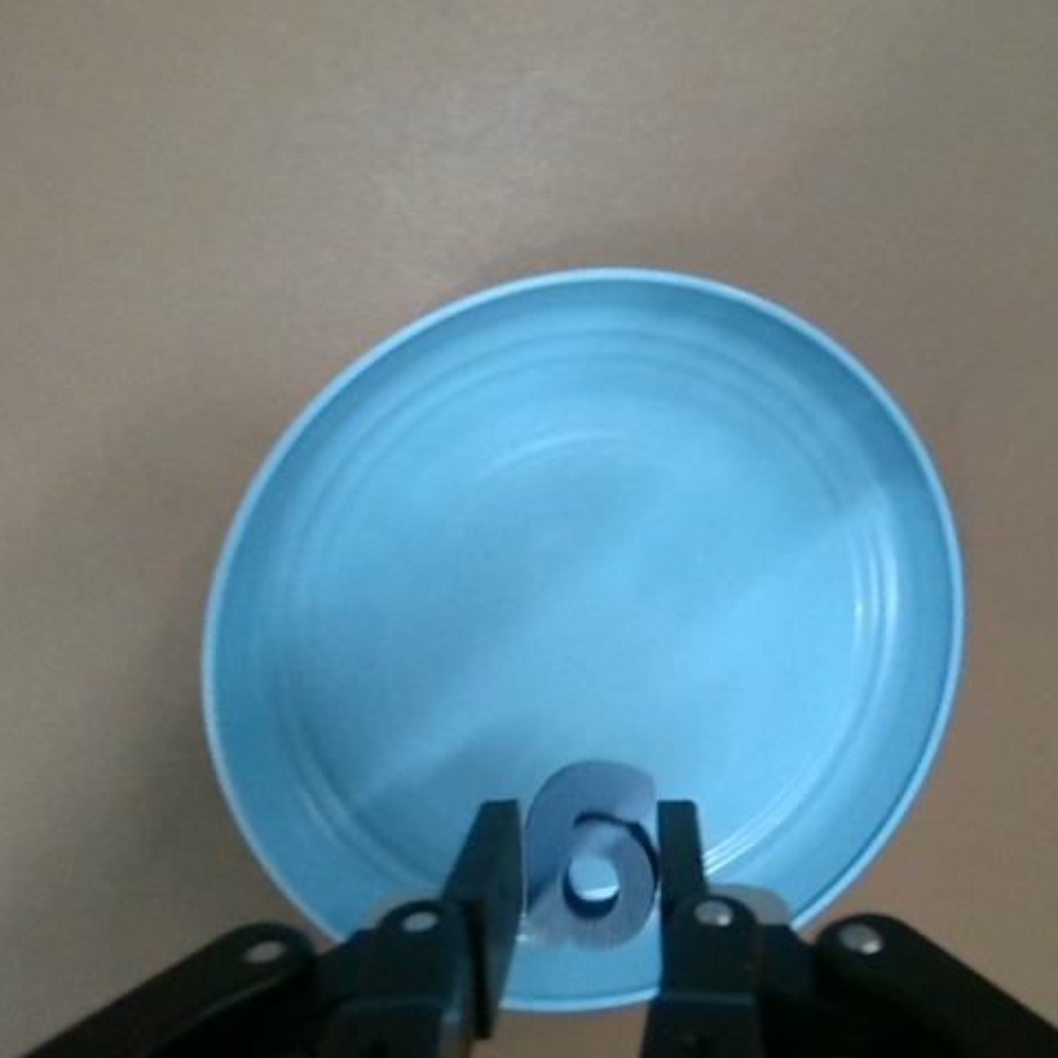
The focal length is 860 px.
**What's the actual width across the grey-blue letter at (591, 856)? Measure in centimeters.**
2.3

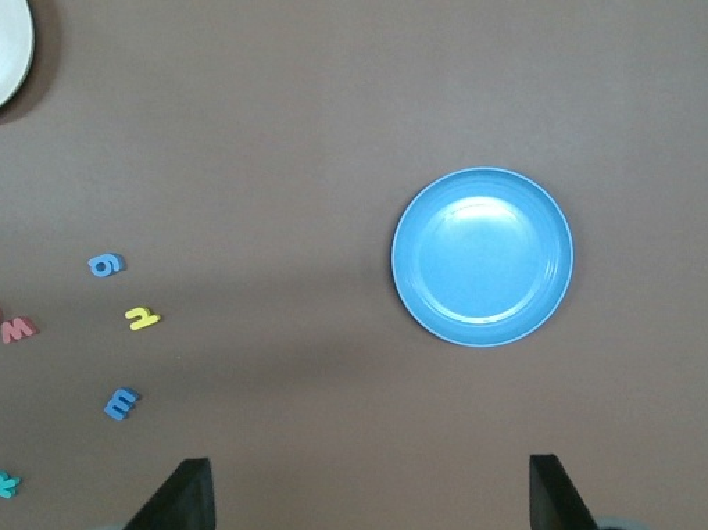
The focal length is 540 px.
**What's the actual width across the blue plate at (482, 257)? Measure in centimeters.**
19.7

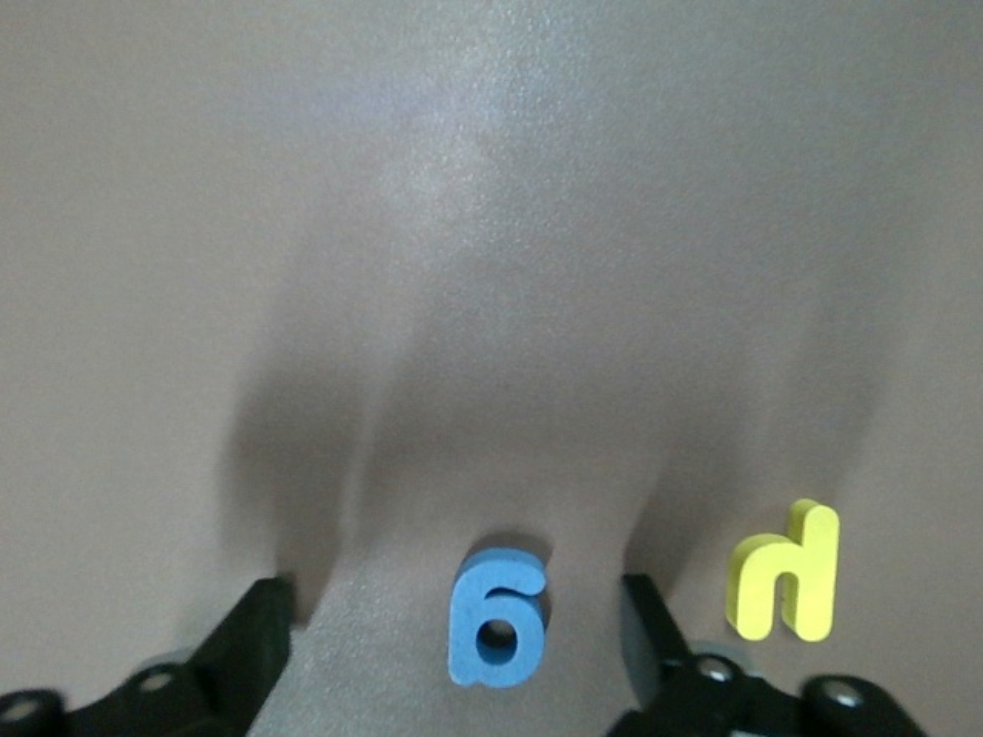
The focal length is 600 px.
**What's the actual width across the blue letter at (498, 616)? Measure in centimeters.**
2.2

